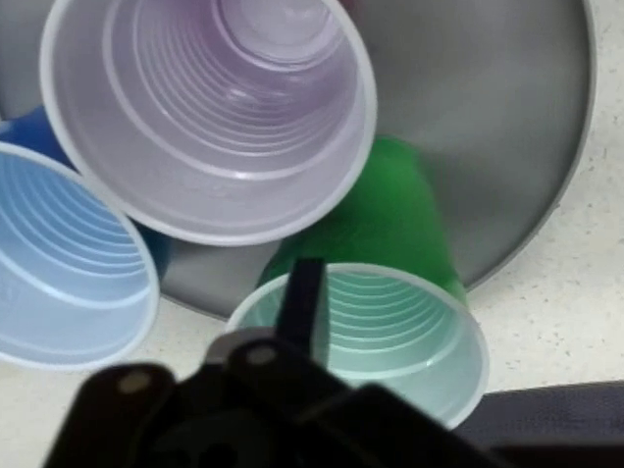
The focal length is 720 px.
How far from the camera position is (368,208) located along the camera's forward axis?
265mm

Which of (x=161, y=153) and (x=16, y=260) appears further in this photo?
(x=16, y=260)

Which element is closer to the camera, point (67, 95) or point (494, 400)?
point (67, 95)

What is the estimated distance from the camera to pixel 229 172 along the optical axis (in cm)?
24.8

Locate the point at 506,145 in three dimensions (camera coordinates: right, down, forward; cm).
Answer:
(9.0, -4.1, 32.1)

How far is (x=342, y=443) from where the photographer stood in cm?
8.9

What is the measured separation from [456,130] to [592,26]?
76mm

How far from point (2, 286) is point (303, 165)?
0.129 metres

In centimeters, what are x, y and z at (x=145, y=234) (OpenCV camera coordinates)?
(-5.2, 0.0, 23.2)

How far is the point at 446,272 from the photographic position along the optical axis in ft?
0.790

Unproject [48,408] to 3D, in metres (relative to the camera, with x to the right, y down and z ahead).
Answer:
(-0.163, 0.109, 0.476)

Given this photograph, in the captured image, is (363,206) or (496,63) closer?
(363,206)

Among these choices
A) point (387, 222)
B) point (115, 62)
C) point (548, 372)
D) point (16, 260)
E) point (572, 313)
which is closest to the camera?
point (115, 62)

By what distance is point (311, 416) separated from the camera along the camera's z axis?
0.096m

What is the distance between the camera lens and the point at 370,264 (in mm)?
225

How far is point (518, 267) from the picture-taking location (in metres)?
0.363

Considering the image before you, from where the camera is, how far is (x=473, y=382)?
257 millimetres

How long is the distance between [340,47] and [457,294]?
0.130m

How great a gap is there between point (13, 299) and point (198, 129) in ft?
0.322

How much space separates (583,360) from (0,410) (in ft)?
1.186

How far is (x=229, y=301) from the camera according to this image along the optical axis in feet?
1.274

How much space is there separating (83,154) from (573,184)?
0.734 ft

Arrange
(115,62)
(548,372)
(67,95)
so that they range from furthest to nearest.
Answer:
(548,372), (115,62), (67,95)
